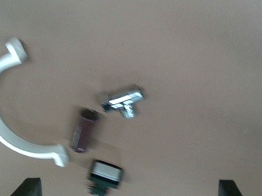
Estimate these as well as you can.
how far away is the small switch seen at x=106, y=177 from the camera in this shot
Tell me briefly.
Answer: Depth: 467 millimeters.
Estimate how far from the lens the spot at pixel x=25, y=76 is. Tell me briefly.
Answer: Approximately 444 millimeters.
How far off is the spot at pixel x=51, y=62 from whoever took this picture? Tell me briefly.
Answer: It's roughly 430 millimeters from the lens.
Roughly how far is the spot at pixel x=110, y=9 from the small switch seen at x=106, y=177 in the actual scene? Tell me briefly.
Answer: They're about 249 millimeters apart.
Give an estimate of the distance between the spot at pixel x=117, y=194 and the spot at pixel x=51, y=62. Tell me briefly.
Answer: Best guess: 247 millimeters.
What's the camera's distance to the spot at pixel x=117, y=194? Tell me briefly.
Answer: Around 515 millimeters.
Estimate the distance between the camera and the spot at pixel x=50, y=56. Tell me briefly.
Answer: It's about 426 millimeters away.
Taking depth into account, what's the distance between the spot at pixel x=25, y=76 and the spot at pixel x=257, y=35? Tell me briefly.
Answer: roughly 330 millimeters
